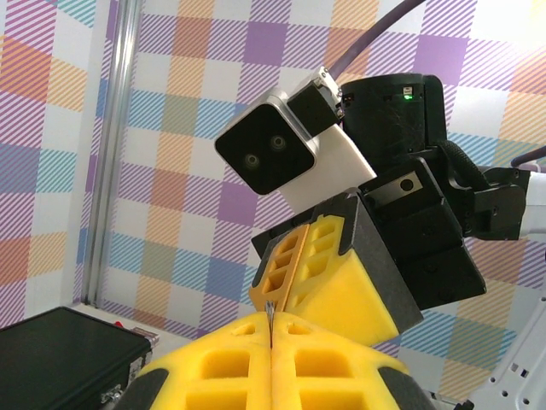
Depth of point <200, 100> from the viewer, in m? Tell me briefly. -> Approximately 0.763 m.
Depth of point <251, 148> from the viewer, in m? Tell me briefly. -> Approximately 0.173 m.
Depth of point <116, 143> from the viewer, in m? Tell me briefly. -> Approximately 0.797 m.
